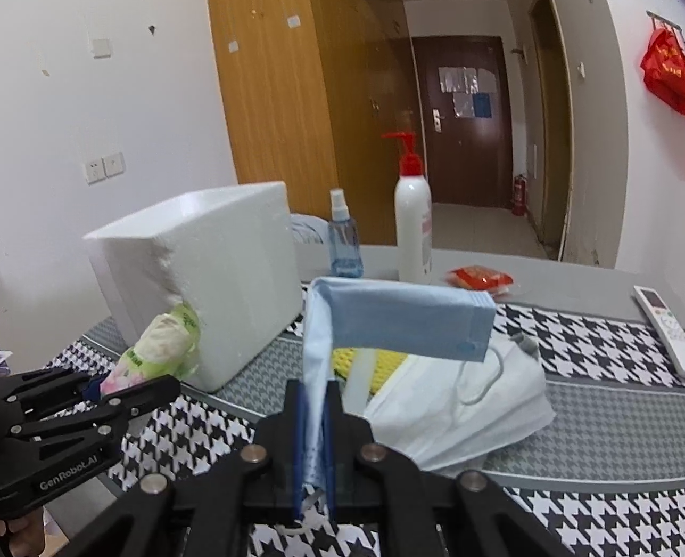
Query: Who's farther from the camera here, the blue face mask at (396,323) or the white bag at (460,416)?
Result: white bag
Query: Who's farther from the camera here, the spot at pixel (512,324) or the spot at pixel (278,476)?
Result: spot at pixel (512,324)
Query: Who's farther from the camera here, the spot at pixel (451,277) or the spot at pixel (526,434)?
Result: spot at pixel (451,277)
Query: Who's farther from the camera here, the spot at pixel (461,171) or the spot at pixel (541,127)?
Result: spot at pixel (461,171)
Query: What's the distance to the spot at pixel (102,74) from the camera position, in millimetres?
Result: 827
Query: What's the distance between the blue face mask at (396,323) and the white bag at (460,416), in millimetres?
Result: 94
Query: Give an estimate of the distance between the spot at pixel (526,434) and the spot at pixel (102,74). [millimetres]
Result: 1532
